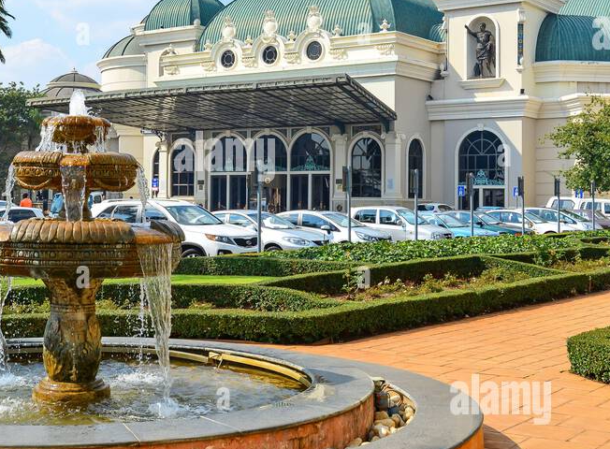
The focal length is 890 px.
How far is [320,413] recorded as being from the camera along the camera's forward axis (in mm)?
5830

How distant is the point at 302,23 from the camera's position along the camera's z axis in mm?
54263

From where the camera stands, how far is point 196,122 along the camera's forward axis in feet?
176

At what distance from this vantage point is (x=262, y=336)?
11.4 meters

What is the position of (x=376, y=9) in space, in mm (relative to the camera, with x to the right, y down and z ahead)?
(4134, -12518, 52198)

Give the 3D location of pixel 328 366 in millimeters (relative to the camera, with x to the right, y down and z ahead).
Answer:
(200, 1230, 7838)

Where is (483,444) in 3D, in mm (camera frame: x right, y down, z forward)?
(1248, 1553, 6482)

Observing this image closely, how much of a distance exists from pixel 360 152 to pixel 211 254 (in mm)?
32227

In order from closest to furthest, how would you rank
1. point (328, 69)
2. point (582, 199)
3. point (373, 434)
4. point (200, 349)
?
point (373, 434) < point (200, 349) < point (582, 199) < point (328, 69)

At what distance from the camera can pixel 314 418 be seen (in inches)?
225

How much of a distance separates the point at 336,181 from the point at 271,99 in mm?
8731

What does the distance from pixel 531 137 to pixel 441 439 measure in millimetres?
46233

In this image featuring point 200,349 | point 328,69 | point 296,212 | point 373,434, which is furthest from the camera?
point 328,69

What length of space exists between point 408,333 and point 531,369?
2792 mm

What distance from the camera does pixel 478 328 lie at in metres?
13.2

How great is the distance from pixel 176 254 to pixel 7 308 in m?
6.25

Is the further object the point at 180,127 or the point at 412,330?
the point at 180,127

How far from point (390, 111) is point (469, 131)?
6.12 m

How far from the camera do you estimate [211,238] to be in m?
21.3

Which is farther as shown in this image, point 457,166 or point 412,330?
point 457,166

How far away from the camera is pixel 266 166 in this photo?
180 feet

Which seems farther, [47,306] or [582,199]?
[582,199]

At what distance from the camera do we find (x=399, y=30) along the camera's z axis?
171 ft
